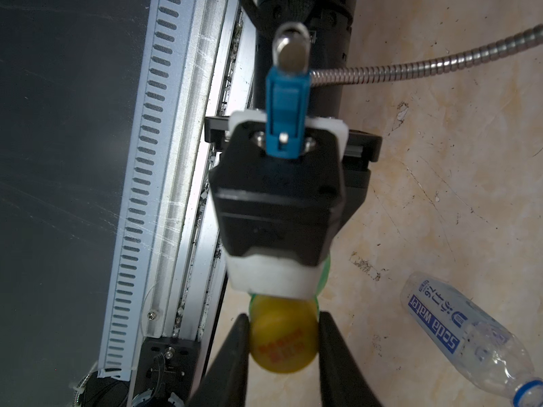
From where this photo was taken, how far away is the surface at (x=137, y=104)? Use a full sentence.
The picture puts the surface at (x=137, y=104) at a depth of 246 millimetres.
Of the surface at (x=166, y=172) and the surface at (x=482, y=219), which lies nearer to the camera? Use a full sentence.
Looking at the surface at (x=166, y=172) and the surface at (x=482, y=219), the camera sits closer to the surface at (x=166, y=172).
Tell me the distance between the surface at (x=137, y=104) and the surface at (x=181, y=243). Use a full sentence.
A straight line from the surface at (x=137, y=104) to the surface at (x=181, y=243) would be 149 millimetres long.
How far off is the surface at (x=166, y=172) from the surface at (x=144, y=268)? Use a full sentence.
The distance of the surface at (x=144, y=268) from the surface at (x=166, y=172) is about 115 millimetres.
